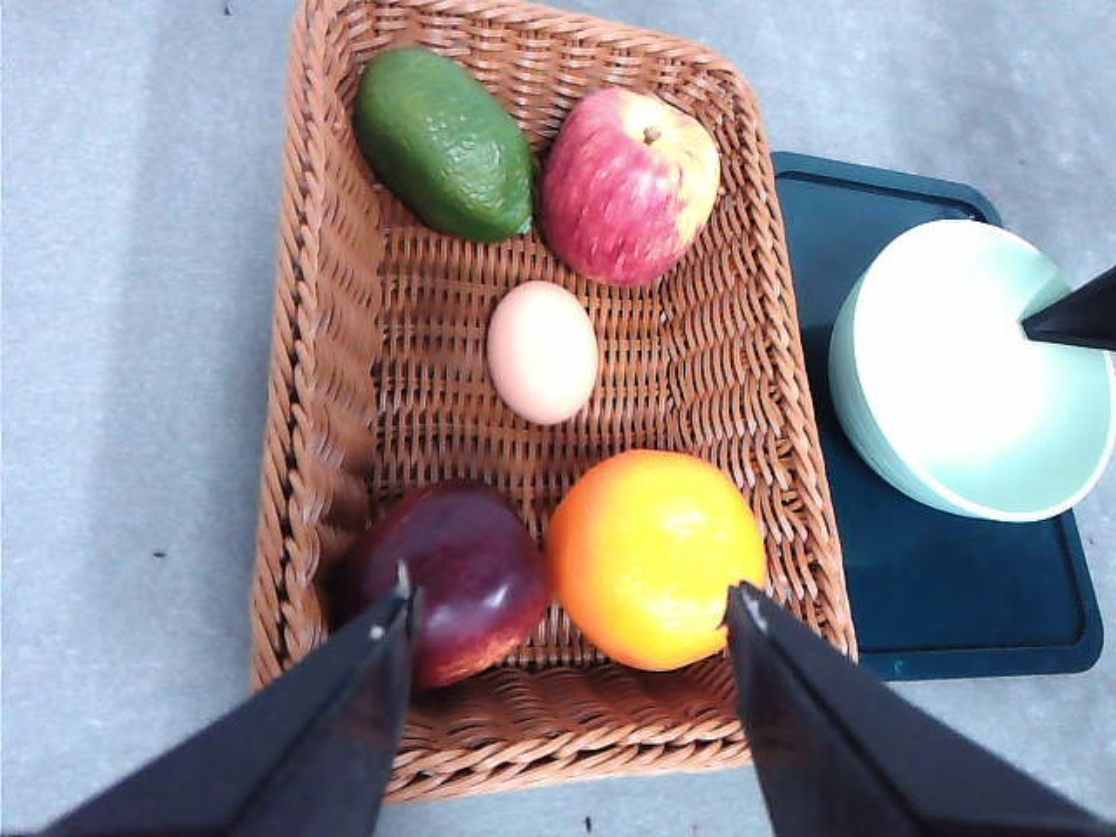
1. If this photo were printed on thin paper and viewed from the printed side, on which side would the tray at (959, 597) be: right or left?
Right
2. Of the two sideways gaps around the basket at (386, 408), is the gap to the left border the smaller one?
Yes
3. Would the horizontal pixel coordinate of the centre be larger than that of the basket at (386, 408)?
Yes
